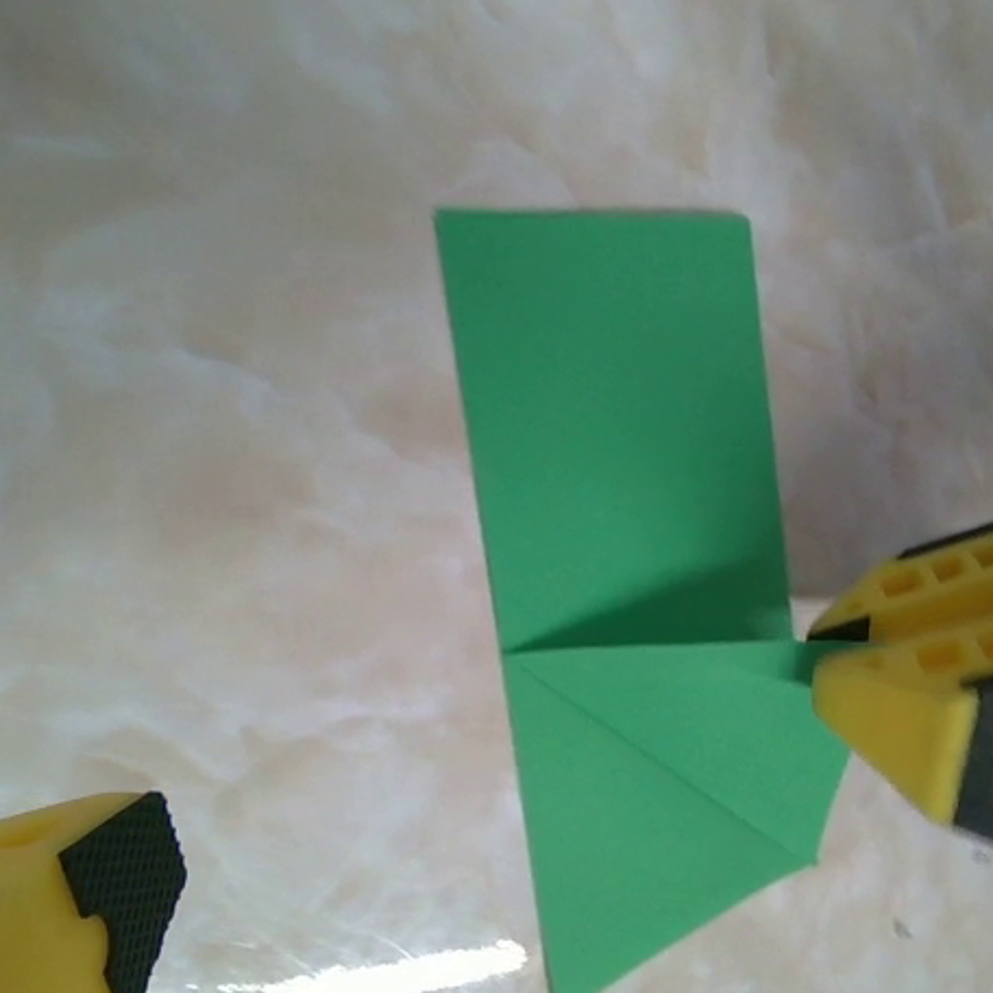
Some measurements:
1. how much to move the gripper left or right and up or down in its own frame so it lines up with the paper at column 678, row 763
Right by 0.022m and down by 0.083m
